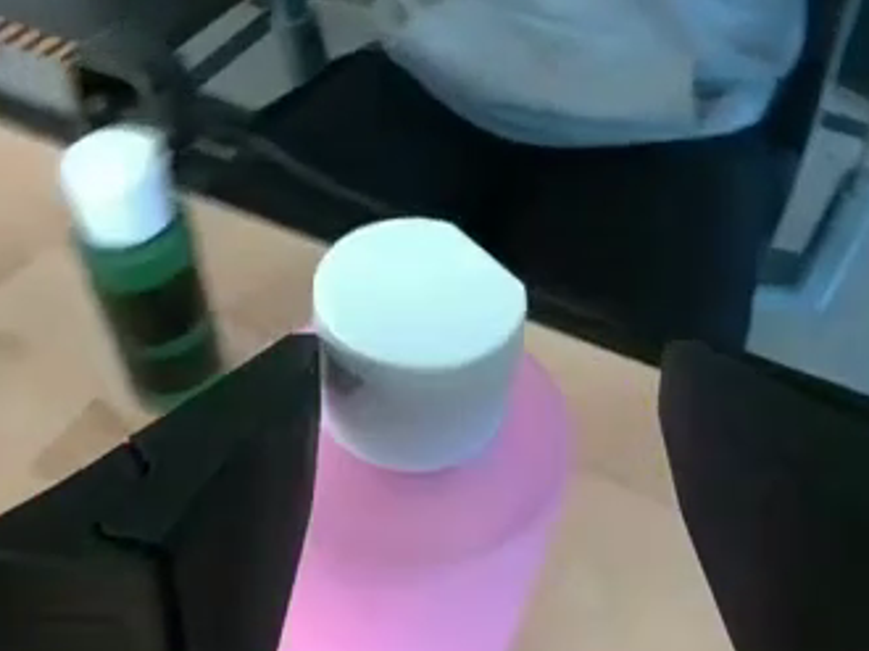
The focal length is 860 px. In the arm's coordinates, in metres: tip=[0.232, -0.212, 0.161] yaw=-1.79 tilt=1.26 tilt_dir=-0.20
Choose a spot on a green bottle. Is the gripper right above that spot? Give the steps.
Green bottle: at (146, 264)
Going straight down, the gripper lands at: (502, 392)
Gap right in the image ≈ -0.095 m
Gap up in the image ≈ 0.113 m
Image right, in the arm's axes = (cos(yaw), sin(yaw)) = (cos(-1.79), sin(-1.79)) = (-0.217, -0.976)
Image up, in the arm's axes = (-sin(yaw), cos(yaw)) = (0.976, -0.217)
Move = gap right · image right + gap up · image up = -0.095 · (-0.217, -0.976) + 0.113 · (0.976, -0.217) = (0.131, 0.068) m
New position = tip + move = (0.232, -0.212) + (0.131, 0.068) = (0.363, -0.144) m
Length of the move = √(0.131² + 0.068²) = 0.148 m
Lined up (within 0.02 m)? 0.148 ≥ 0.02, so no
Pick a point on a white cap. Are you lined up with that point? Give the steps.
White cap: at (420, 312)
Going straight down, the gripper lands at: (502, 392)
Gap right in the image ≈ -0.010 m
Gap up in the image ≈ 0.008 m
Image right, in the arm's axes = (cos(yaw), sin(yaw)) = (cos(-1.79), sin(-1.79)) = (-0.217, -0.976)
Image up, in the arm's axes = (-sin(yaw), cos(yaw)) = (0.976, -0.217)
Move = gap right · image right + gap up · image up = -0.010 · (-0.217, -0.976) + 0.008 · (0.976, -0.217) = (0.010, 0.008) m
New position = tip + move = (0.232, -0.212) + (0.010, 0.008) = (0.242, -0.204) m
Length of the move = √(0.010² + 0.008²) = 0.013 m
Lined up (within 0.02 m)? 0.013 < 0.02, so yes
